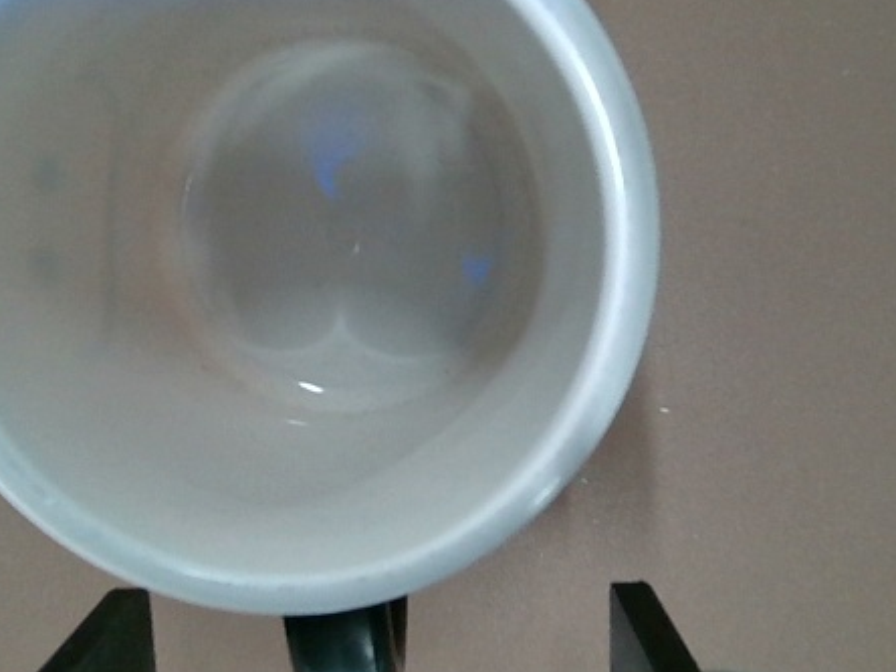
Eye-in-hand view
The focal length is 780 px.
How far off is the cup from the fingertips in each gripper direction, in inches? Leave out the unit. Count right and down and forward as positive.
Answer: -1.0, -3.2, 0.9
